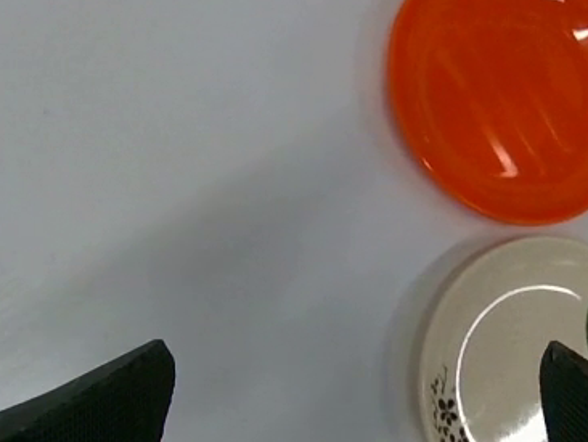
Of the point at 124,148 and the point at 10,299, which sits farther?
the point at 124,148

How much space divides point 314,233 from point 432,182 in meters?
0.070

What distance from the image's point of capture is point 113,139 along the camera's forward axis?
0.974 feet

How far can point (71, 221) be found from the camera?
287 mm

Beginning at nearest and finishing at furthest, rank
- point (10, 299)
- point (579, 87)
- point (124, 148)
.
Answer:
1. point (10, 299)
2. point (124, 148)
3. point (579, 87)

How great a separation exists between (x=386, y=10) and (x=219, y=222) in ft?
0.472

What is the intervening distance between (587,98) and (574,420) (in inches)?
11.01

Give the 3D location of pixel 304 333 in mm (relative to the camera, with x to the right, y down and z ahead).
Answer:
(5, 53, 296)

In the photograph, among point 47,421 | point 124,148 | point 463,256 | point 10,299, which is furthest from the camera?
point 463,256

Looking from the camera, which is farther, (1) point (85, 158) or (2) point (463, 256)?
(2) point (463, 256)

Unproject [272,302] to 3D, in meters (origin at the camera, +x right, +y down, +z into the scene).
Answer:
(-0.010, 0.038, 0.296)

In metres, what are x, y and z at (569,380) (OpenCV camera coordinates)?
(0.054, 0.031, 0.115)

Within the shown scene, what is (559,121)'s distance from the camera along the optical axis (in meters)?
0.340

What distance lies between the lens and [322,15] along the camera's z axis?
0.330 metres

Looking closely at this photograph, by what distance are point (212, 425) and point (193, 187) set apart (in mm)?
108

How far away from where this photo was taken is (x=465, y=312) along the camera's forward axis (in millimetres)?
312

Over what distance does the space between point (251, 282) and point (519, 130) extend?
0.543ft

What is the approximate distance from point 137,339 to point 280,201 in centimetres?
9.0

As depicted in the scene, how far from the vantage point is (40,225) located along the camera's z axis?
0.931 feet

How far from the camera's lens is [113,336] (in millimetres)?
280

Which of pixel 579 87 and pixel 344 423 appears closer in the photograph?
pixel 344 423

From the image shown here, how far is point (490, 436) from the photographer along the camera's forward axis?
11.96 inches

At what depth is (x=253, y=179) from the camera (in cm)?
30.6
